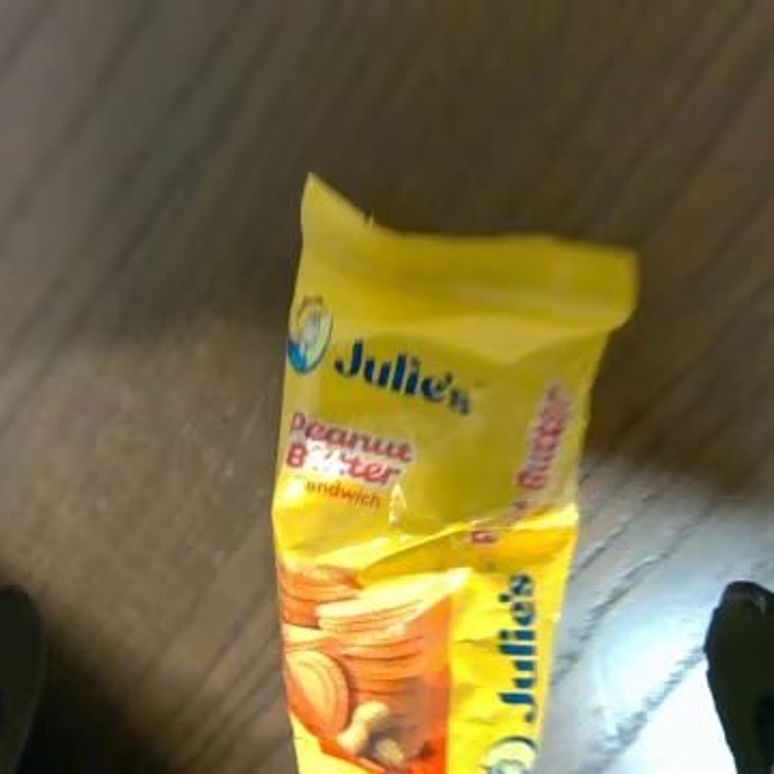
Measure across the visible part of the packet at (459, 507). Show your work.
Actual size ≈ 5.3 cm
Edge pixels: (278, 468), (575, 532)
Size in the image = √((575 - 278)² + (532 - 468)²) = 304 px
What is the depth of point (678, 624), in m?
0.13
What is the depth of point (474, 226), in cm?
13.0
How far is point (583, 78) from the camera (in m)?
0.12
